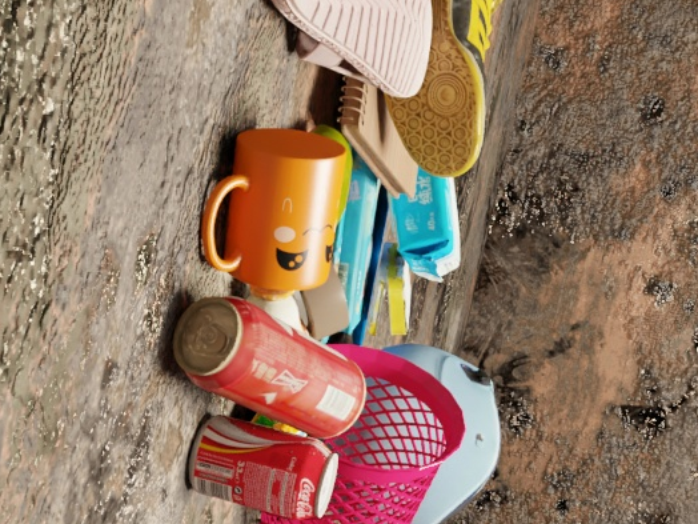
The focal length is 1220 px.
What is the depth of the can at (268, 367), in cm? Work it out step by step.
Endpoints: (177, 321), (361, 412)
Physical size ≈ 14.7 cm
Size in the image = sqrt((361 - 177)^2 + (412 - 321)^2) = 205 px
Depth = focal length * physical size / size in the image = 1220 * 14.7 / 205 = 87.5 cm
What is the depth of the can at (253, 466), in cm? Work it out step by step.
Endpoints: (189, 449), (333, 487)
Physical size ≈ 11.5 cm
Size in the image = sqrt((333 - 189)^2 + (487 - 449)^2) = 149 px
Depth = focal length * physical size / size in the image = 1220 * 11.5 / 149 = 94.2 cm
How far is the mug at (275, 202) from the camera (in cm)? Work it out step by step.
Endpoints: (272, 128), (272, 296)
Physical size ≈ 11.8 cm
Size in the image = 296 - 128 = 168 px
Depth = focal length * physical size / size in the image = 1220 * 11.8 / 168 = 85.7 cm
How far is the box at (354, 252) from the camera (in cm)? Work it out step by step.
Endpoints: (363, 160), (340, 330)
Physical size ≈ 16.1 cm
Size in the image = sqrt((363 - 340)^2 + (330 - 160)^2) = 172 px
Depth = focal length * physical size / size in the image = 1220 * 16.1 / 172 = 114.2 cm
